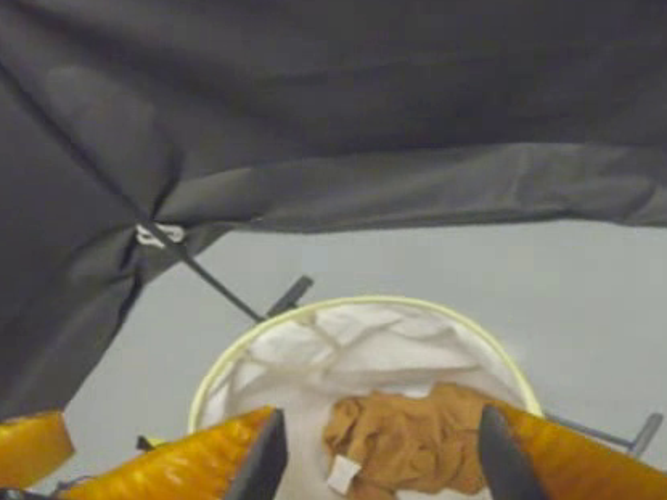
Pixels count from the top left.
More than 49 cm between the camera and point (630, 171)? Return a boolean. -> true
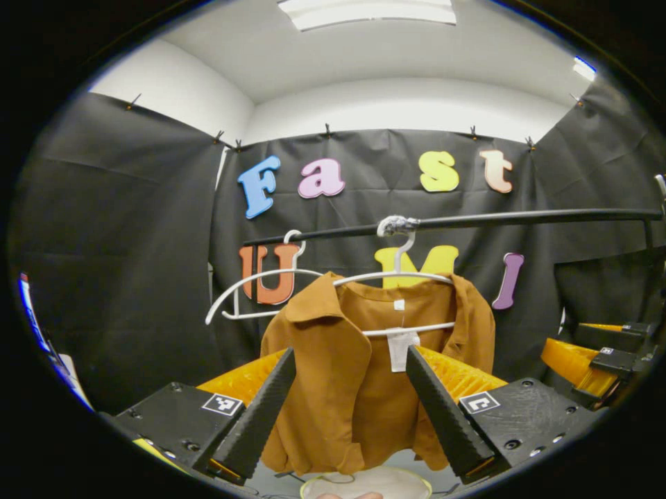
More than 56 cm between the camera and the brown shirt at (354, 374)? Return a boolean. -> false
